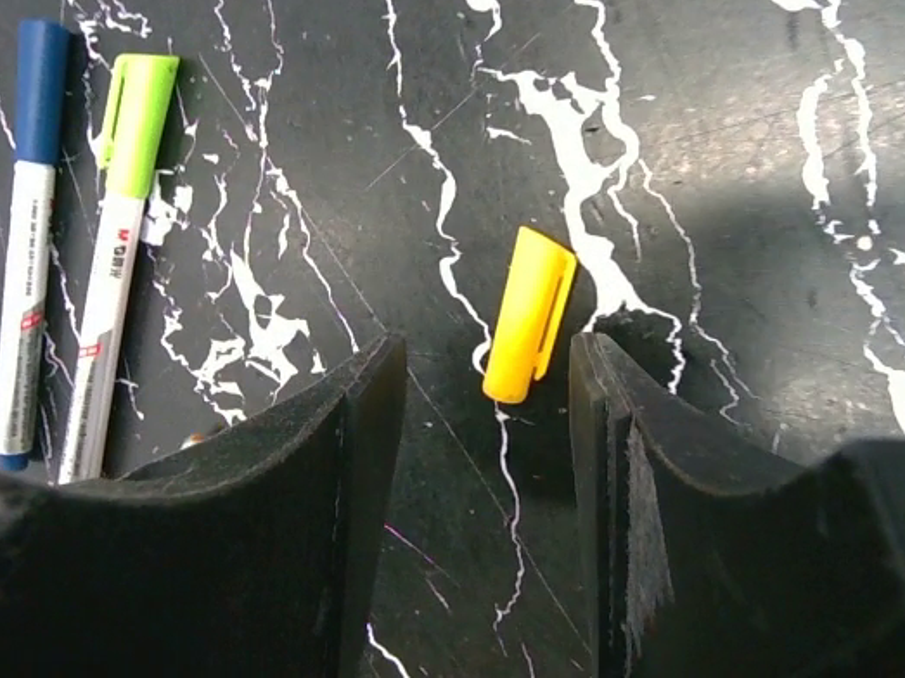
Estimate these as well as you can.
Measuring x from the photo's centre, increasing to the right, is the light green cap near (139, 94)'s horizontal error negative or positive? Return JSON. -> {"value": "negative"}
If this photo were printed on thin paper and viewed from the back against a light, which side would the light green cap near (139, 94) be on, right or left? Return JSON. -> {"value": "right"}
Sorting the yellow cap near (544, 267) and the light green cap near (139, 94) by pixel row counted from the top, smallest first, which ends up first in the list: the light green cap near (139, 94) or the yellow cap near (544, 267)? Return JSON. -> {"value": "the light green cap"}
